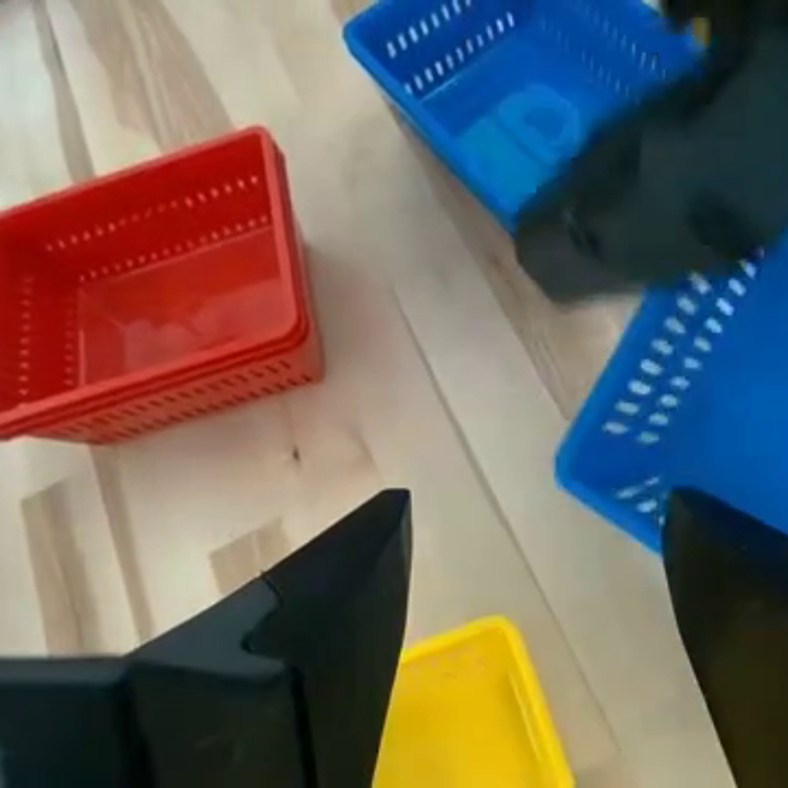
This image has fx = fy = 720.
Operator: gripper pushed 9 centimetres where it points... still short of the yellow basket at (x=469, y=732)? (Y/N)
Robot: Y
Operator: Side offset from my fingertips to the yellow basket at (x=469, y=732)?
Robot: left 1.1 centimetres
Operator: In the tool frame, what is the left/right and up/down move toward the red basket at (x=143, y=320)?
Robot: left 19.0 centimetres, down 4.3 centimetres
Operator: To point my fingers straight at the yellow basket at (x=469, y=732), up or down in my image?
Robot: down
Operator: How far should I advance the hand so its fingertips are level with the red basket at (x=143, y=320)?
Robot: approx. 28.5 centimetres
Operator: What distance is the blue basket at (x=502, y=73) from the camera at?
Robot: approx. 41.3 centimetres
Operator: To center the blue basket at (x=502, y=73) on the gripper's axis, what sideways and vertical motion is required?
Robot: right 0.7 centimetres, up 8.5 centimetres
